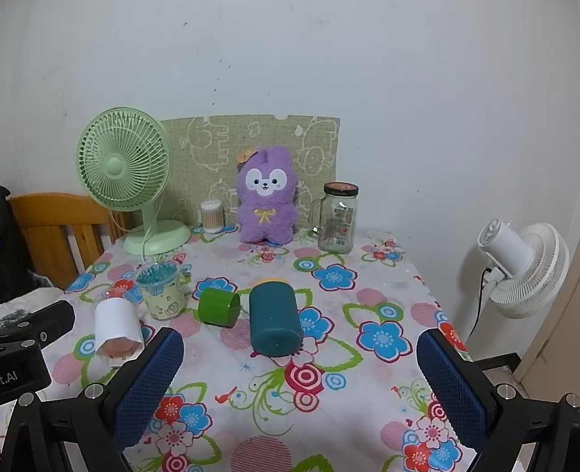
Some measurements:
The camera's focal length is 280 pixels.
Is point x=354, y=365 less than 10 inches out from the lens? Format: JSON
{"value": false}
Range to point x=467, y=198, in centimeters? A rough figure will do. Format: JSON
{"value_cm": 70}
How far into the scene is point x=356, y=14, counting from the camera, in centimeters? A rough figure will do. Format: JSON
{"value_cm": 51}
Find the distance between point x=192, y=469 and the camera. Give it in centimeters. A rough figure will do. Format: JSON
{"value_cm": 19}
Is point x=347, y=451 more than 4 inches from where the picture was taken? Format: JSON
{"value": true}
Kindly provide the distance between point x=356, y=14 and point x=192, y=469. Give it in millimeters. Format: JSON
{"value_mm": 870}
